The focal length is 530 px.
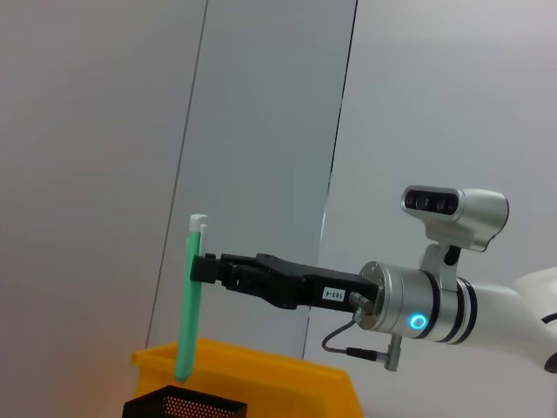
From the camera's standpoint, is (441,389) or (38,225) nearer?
(38,225)

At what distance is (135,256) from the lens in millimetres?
602

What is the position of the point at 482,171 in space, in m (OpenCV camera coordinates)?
(0.341, -0.066, 0.870)

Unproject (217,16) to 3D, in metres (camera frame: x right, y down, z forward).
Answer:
(-0.071, -0.251, 0.685)

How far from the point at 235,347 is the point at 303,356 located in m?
0.381

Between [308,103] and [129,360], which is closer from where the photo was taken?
[129,360]

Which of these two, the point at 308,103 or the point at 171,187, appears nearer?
the point at 171,187

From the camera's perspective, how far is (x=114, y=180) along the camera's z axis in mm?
567

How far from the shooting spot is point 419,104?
0.933 metres

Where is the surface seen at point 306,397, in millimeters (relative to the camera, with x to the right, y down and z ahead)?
(29, 157, 449)

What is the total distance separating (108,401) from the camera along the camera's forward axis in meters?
0.588

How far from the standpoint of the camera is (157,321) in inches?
25.24

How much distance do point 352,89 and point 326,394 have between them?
60.5cm

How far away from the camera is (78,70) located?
51.9 cm

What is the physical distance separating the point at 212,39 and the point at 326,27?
316 mm

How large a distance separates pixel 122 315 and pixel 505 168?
24.70 inches

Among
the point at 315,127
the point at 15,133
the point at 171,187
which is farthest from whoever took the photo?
the point at 315,127

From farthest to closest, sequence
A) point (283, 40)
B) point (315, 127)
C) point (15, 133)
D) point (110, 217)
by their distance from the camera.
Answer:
point (315, 127)
point (283, 40)
point (110, 217)
point (15, 133)

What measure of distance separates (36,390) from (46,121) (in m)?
0.256

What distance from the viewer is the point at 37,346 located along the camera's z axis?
1.671ft

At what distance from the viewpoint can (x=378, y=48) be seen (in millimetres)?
981

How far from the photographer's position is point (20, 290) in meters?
0.489

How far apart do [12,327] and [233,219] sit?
33.4cm
